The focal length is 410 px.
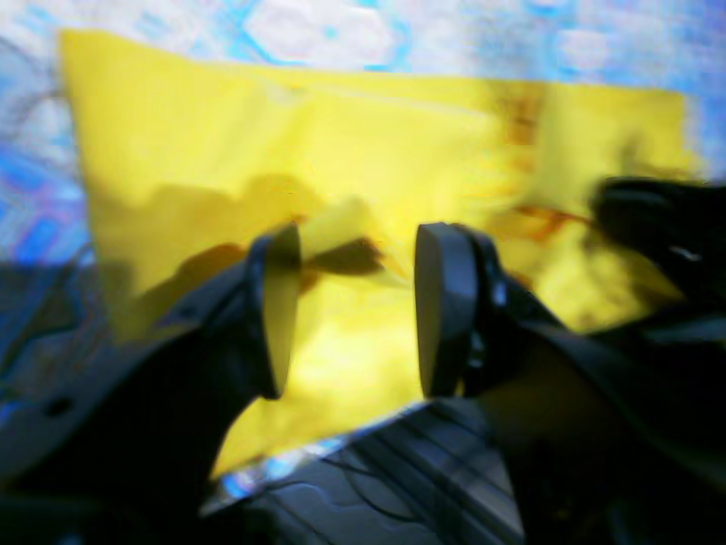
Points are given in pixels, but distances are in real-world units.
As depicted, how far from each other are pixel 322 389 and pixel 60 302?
4.70 inches

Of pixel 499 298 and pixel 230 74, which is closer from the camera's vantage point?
pixel 499 298

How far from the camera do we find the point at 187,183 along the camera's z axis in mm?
160

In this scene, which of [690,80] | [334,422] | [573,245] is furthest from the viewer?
[690,80]

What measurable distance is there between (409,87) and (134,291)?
0.555 ft

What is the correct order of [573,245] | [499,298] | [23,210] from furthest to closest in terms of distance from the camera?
[573,245]
[23,210]
[499,298]

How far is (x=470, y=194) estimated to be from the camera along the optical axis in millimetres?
240

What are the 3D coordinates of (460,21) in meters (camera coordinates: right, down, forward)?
(0.057, -0.147, 0.240)

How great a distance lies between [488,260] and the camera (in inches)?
3.68

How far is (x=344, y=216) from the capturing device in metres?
0.198

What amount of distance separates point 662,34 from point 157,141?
45.1 centimetres

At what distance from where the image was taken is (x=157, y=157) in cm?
15.4

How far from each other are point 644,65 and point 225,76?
38.0 centimetres

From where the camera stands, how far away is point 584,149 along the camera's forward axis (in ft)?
0.954

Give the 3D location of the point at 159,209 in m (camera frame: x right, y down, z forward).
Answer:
(-0.077, -0.024, 0.157)

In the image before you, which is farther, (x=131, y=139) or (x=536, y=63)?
(x=536, y=63)

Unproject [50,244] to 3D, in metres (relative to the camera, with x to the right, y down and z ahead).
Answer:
(-0.113, -0.010, 0.150)

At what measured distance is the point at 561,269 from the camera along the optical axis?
29.9cm

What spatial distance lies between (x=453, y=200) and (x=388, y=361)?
97mm

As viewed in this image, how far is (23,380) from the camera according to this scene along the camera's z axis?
0.151 metres

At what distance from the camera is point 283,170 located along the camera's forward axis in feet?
0.586

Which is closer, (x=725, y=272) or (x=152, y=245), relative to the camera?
(x=152, y=245)

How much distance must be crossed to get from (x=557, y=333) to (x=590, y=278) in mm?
285
